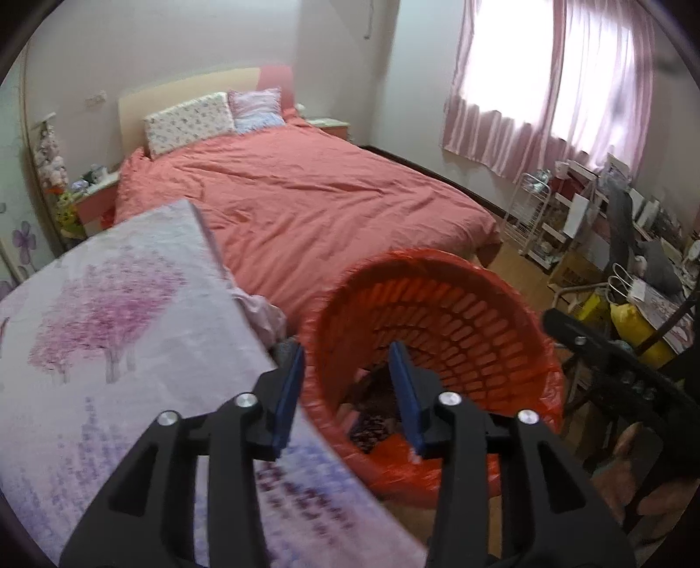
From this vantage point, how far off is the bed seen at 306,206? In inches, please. Approximately 35.2in
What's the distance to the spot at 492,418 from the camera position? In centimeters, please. Approximately 7.0cm
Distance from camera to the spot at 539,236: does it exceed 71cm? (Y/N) Y
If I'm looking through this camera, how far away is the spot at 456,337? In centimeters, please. Approximately 36.8cm
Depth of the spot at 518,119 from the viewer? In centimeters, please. Approximately 151.3cm
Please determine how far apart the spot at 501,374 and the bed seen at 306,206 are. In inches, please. Approximately 31.2in
